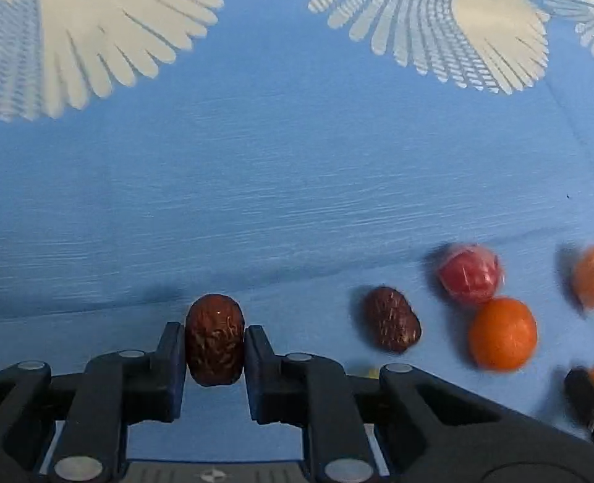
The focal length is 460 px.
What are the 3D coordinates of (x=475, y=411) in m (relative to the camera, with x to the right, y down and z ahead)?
(0.037, 0.034, 0.083)

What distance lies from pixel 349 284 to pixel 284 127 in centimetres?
9.1

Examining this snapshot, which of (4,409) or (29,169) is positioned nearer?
(4,409)

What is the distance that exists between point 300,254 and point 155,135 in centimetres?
9.5

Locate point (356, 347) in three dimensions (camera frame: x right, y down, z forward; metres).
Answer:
(0.028, 0.048, 0.206)

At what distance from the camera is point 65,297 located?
18.2cm

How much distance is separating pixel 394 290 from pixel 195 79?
154 millimetres

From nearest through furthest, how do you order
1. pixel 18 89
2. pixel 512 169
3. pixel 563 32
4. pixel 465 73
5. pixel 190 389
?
pixel 190 389 → pixel 18 89 → pixel 512 169 → pixel 465 73 → pixel 563 32

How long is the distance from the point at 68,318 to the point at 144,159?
0.283 ft

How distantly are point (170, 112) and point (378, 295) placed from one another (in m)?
0.14

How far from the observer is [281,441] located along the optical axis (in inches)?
7.18

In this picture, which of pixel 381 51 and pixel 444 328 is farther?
pixel 381 51

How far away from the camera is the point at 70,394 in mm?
85

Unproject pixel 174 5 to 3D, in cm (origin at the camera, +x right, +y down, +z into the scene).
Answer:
(-7.3, -15.0, 25.6)

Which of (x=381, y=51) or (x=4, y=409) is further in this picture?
(x=381, y=51)

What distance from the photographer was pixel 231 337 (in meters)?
0.14

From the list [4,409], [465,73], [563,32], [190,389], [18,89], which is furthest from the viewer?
[563,32]

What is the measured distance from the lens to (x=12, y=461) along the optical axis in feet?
0.17

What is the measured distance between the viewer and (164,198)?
211 millimetres

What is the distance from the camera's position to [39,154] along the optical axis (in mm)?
203

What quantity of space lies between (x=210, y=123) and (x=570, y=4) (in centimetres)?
45.7

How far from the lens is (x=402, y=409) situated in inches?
3.37

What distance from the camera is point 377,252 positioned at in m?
0.23
